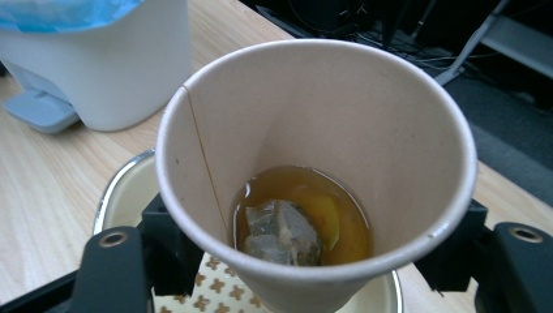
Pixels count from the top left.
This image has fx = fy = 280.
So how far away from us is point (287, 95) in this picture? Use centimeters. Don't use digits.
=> Ten centimetres
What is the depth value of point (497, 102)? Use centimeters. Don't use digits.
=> One hundred sixty-nine centimetres
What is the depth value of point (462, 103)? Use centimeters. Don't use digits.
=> One hundred sixty-four centimetres
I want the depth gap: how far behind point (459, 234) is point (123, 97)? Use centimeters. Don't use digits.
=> Twenty-three centimetres
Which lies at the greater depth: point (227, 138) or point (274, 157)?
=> Point (274, 157)
